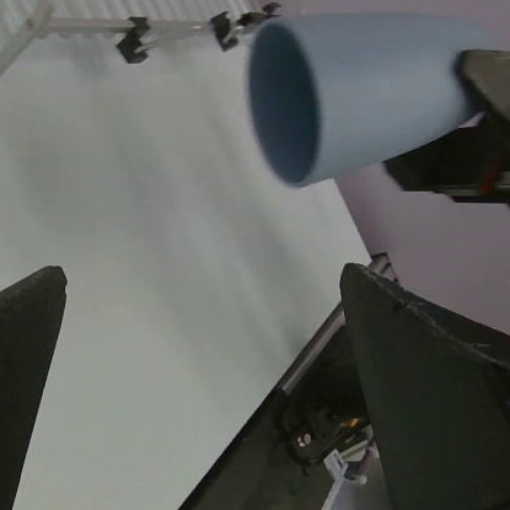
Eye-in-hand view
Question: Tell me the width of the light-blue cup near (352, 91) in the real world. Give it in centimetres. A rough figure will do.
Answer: roughly 7 cm

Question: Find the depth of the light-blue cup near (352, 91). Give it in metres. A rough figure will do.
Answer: Close to 0.20 m.

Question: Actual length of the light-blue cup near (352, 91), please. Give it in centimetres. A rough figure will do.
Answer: Estimated 10 cm.

